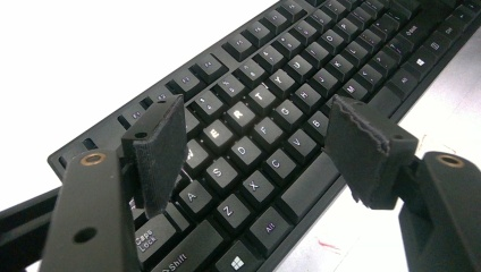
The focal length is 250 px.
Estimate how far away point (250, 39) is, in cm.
17.9
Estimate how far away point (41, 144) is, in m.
0.156
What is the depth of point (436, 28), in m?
0.200
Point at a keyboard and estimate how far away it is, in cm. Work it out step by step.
Position in the image: (366, 50)
Opposite edges: (230, 34), (339, 192)
Apparent size = √((339 - 230)² + (192 - 34)²) = 192 px
True size ≈ 13.0 cm
Distance from the camera = focal length × true size / apparent size = 250 × 13.0 / 192 = 16.9 cm
